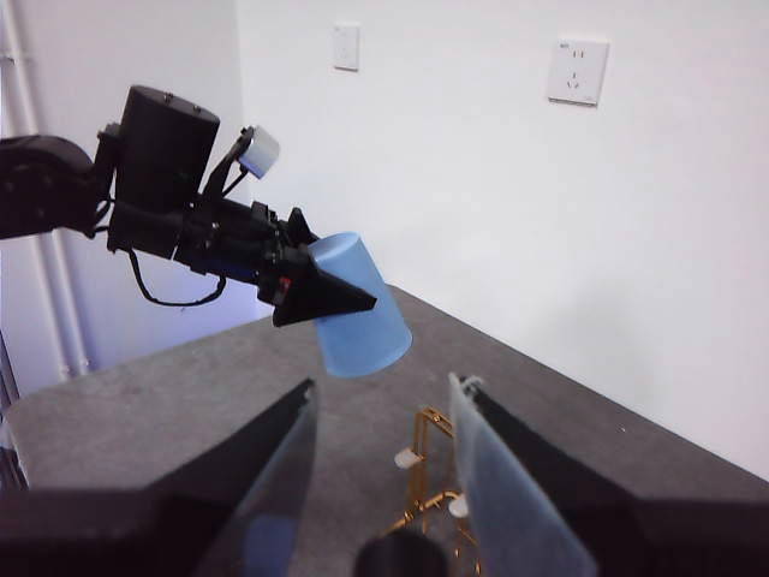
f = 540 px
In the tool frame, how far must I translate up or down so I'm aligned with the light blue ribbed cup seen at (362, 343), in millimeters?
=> down by 150 mm
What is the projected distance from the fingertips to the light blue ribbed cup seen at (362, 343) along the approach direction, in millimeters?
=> 329 mm
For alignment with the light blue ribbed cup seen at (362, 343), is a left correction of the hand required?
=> yes
